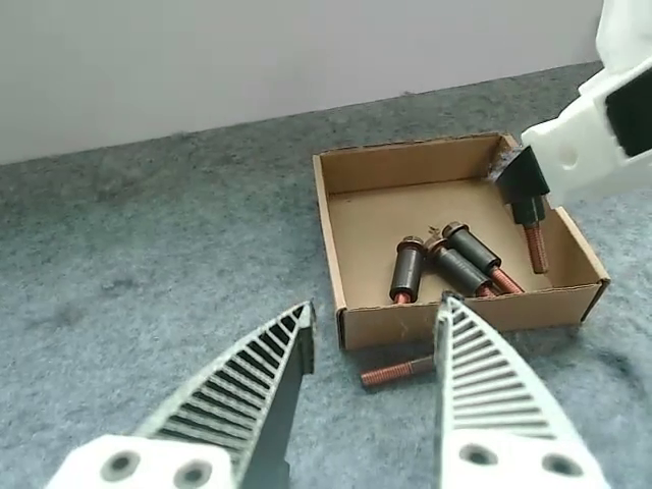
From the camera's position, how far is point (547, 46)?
1.678 ft

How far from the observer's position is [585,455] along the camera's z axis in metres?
0.076

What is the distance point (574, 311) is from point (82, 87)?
0.439 m

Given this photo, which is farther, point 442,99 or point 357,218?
point 442,99

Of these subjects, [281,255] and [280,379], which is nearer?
[280,379]

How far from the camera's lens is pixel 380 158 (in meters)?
0.362

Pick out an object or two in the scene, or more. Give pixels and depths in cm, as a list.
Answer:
- pale wall [255, 60]: 44.5 cm

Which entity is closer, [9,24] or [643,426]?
[643,426]

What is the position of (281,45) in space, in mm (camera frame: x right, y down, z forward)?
(-44, -190, 441)

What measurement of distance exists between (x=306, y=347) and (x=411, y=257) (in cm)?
19.3

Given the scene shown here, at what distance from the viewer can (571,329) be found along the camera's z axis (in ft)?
0.907

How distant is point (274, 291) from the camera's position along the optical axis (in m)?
0.311

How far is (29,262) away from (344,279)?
23.9 cm

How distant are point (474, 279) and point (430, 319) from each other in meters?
0.049

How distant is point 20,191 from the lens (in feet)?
1.358

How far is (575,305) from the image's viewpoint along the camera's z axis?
26.6 centimetres

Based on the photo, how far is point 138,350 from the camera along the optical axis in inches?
11.18

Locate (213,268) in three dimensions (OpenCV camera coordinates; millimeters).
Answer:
(-82, 18, 330)
